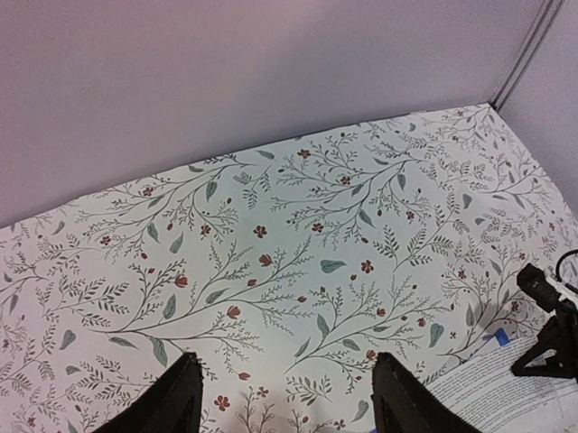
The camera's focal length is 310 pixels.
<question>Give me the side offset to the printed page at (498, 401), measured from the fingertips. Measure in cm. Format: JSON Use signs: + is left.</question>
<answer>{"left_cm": -27.3}</answer>
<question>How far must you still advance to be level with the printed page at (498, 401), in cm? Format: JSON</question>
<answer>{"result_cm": 8.9}</answer>
